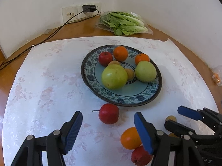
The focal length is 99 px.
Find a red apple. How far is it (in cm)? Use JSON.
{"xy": [109, 113], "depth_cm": 13.2}
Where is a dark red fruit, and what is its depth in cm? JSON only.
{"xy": [139, 157], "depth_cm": 10.1}
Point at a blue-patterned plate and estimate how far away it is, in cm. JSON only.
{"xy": [143, 100], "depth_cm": 16.7}
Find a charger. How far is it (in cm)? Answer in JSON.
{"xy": [88, 8], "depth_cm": 35.7}
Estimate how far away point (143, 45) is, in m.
0.308
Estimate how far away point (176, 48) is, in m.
0.333
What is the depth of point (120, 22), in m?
0.318
